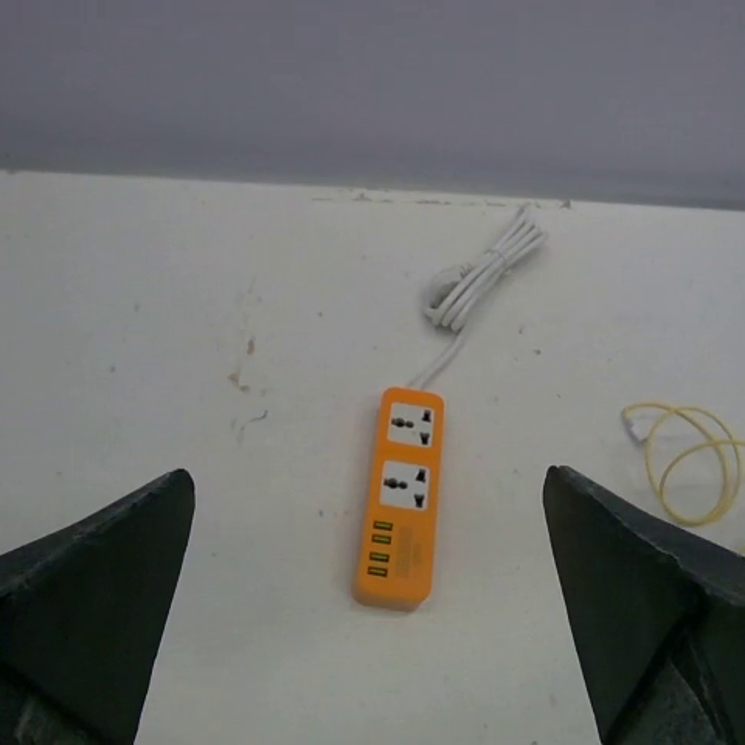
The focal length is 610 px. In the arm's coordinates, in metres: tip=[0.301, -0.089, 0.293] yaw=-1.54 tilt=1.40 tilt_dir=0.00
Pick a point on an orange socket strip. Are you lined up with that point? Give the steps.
Orange socket strip: at (402, 508)
Spot straight below the gripper: (313, 649)
Offset right in the image ≈ 0.054 m
Offset up in the image ≈ 0.087 m
Image right, in the arm's axes = (cos(yaw), sin(yaw)) = (cos(-1.54), sin(-1.54)) = (0.031, -1.000)
Image up, in the arm's axes = (-sin(yaw), cos(yaw)) = (1.000, 0.031)
Move = offset right × image right + offset up × image up = 0.054 × (0.031, -1.000) + 0.087 × (1.000, 0.031) = (0.089, -0.051) m
New position = tip + move = (0.301, -0.089) + (0.089, -0.051) = (0.390, -0.140) m
Length of the move = √(0.089² + (-0.051)²) = 0.103 m
Lined up (within 0.02 m)? 0.103 ≥ 0.02, so no
